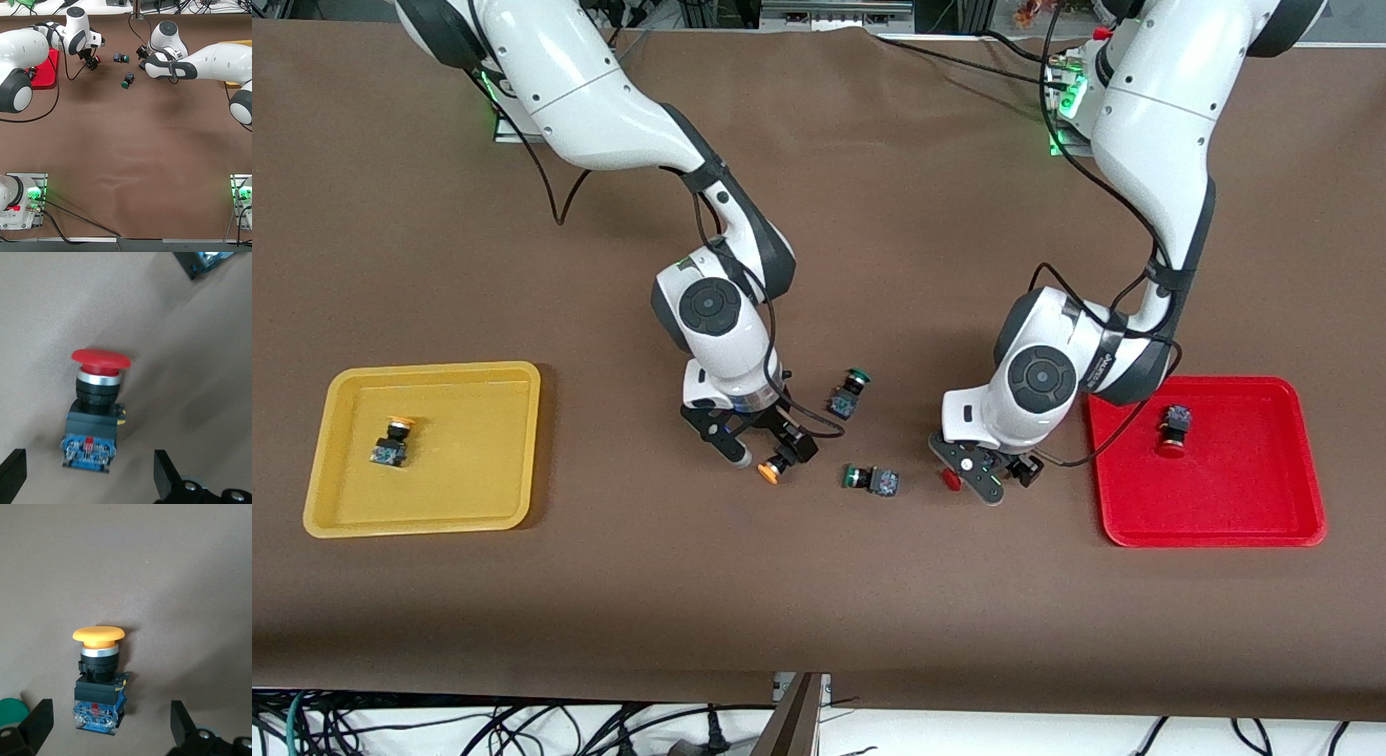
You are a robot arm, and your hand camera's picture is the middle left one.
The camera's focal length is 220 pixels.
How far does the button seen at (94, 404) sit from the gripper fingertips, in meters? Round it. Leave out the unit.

0.05

